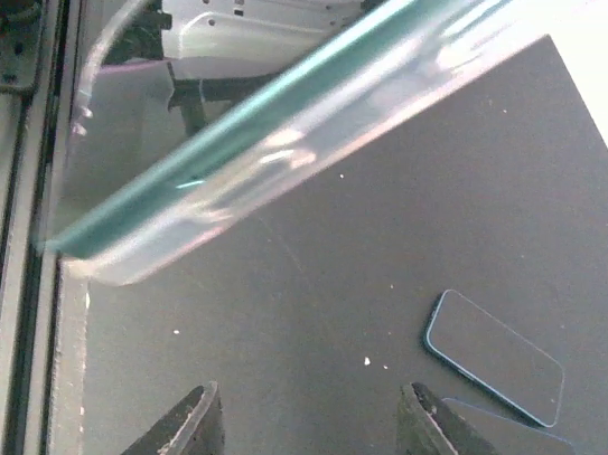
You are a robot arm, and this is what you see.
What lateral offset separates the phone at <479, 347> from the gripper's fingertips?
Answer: It comes to 165 millimetres right.
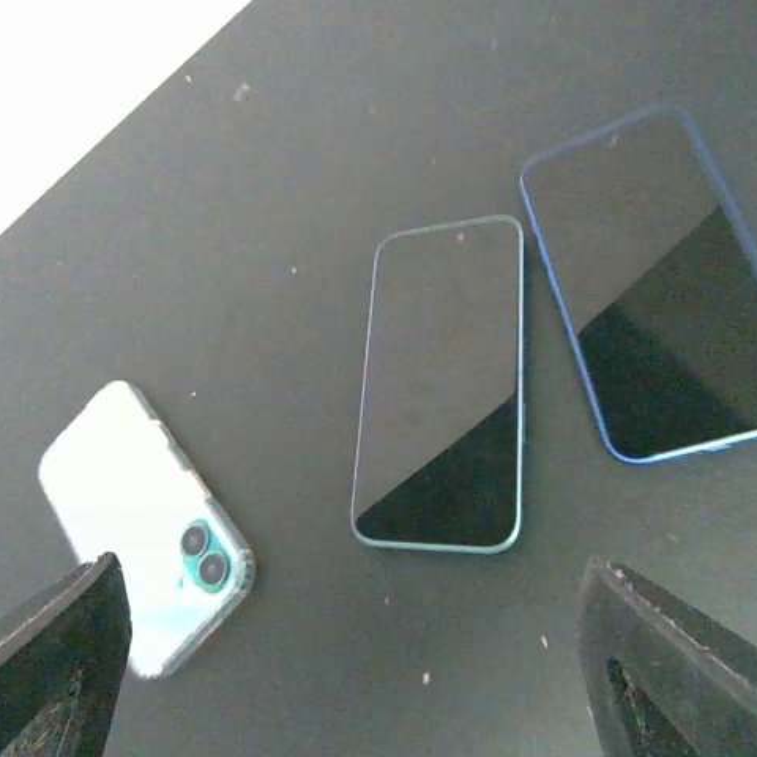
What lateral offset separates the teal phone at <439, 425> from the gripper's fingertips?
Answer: It comes to 35 millimetres right.
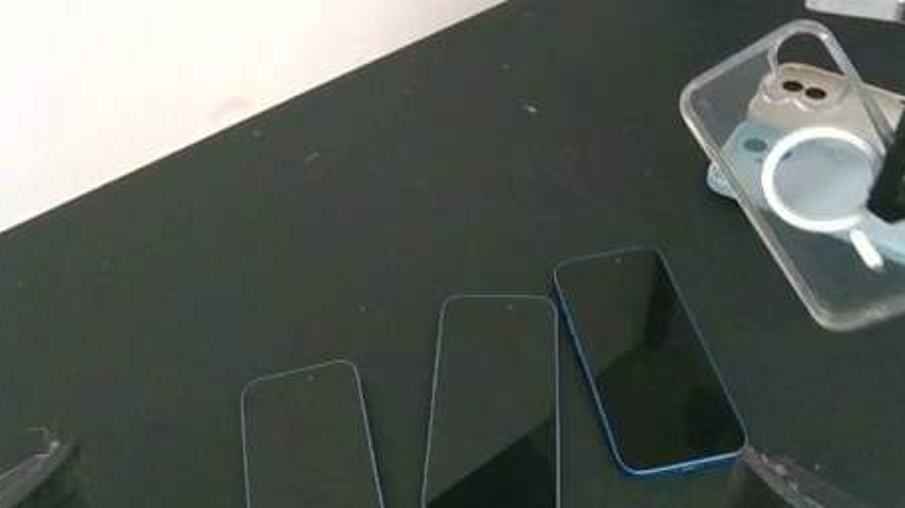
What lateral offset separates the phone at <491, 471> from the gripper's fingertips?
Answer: It comes to 43 millimetres right.
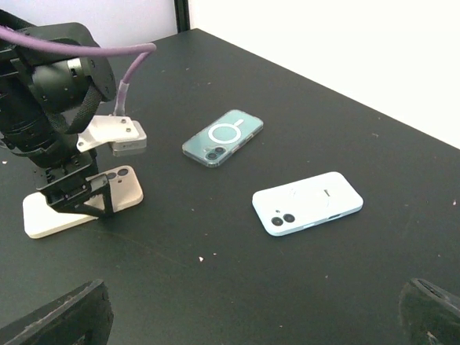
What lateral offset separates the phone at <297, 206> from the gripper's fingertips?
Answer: It comes to 63 millimetres right.
